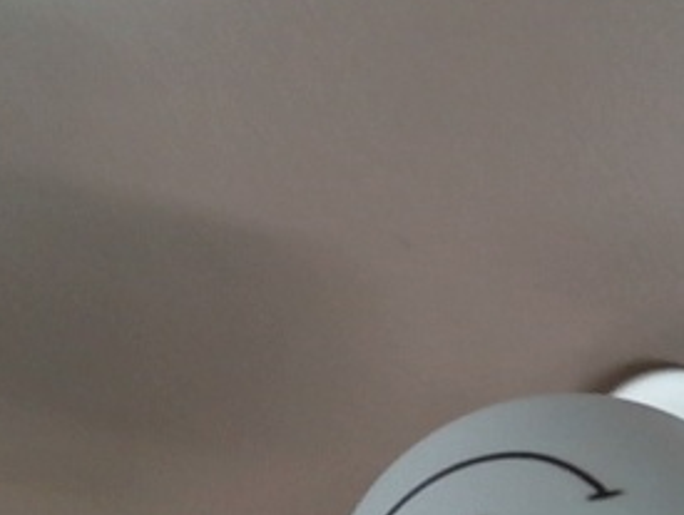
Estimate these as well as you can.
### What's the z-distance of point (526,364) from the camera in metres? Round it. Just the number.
0.37

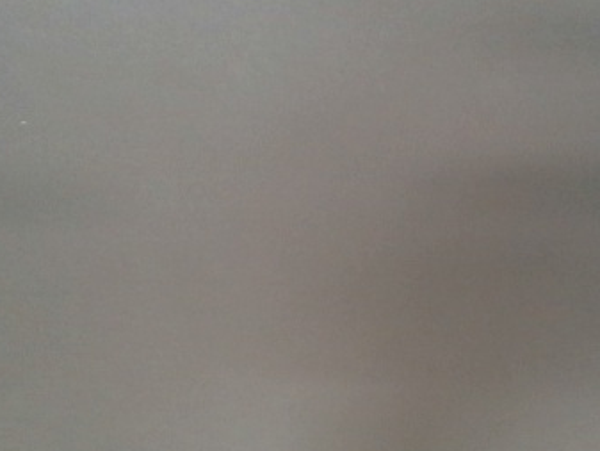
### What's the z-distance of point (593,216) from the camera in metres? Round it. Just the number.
0.50

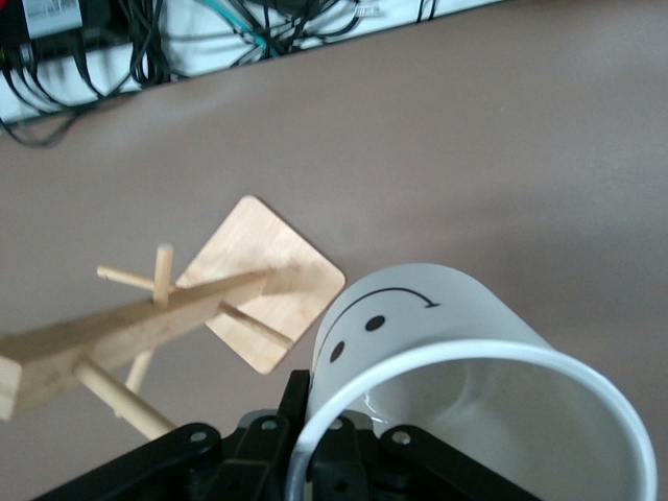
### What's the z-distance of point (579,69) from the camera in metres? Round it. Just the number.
0.44

